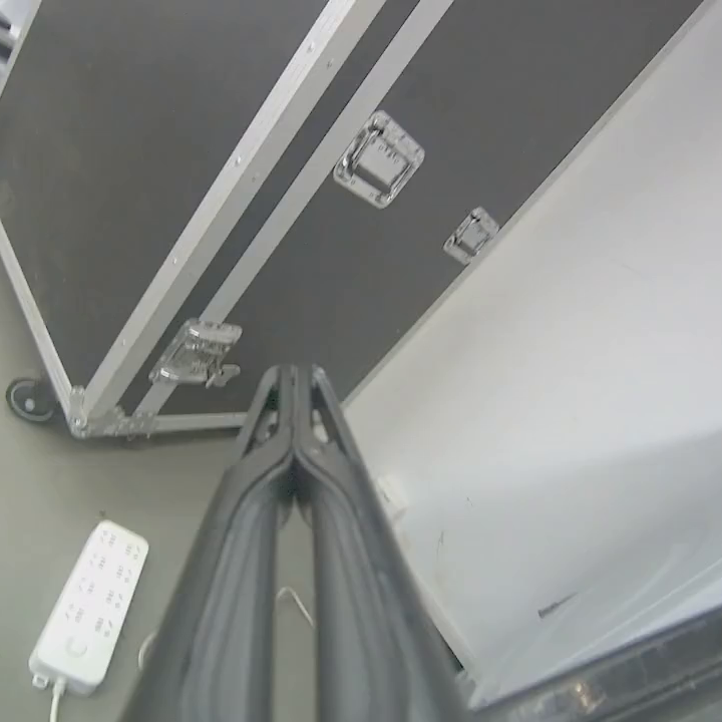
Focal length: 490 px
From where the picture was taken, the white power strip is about 70 cm away.
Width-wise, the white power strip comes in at 10 cm.
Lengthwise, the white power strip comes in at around 26 cm.
